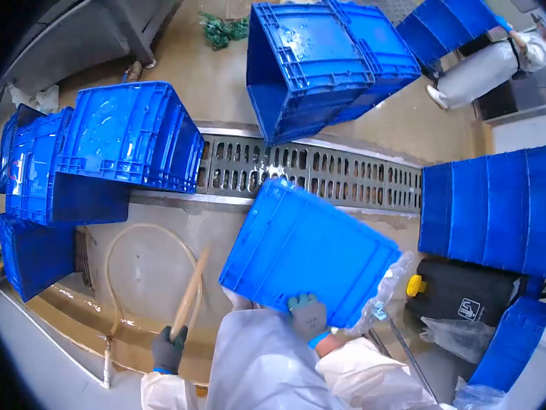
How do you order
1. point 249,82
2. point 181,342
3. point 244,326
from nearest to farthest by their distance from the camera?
point 181,342, point 244,326, point 249,82

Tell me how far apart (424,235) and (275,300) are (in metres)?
1.148

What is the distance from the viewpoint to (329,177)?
107.4cm

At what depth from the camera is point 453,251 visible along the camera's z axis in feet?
2.677

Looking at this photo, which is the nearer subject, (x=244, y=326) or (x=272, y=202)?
(x=272, y=202)

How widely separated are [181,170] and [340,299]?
0.668 metres

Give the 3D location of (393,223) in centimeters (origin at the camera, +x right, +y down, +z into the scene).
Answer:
(71.9, 11.3, 110.7)

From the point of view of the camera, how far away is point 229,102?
96.6cm

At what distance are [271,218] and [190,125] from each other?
20.15 inches

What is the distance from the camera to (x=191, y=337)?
0.895 metres

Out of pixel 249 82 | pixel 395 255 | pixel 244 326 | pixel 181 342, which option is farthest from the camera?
pixel 249 82

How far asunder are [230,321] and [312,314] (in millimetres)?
382

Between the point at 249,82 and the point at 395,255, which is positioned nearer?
the point at 395,255

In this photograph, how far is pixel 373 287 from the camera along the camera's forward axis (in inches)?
18.19

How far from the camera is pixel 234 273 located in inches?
17.33

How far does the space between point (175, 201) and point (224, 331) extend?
63.8 cm

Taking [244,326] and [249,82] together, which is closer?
[244,326]

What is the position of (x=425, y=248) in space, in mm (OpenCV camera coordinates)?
(977, 281, 1069)

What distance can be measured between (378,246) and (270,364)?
0.417 metres

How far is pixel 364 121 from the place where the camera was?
106.9cm

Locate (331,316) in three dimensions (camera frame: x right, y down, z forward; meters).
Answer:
(0.146, 0.287, 0.471)

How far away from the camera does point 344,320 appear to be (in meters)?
0.471

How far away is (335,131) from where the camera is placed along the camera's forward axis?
1.056m
